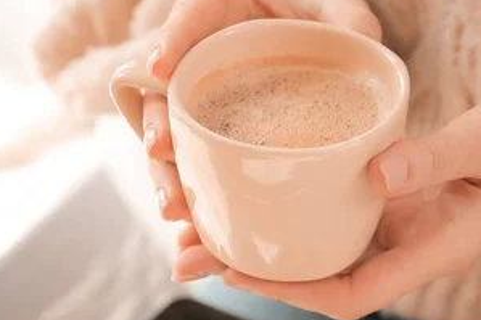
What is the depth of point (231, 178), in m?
0.45
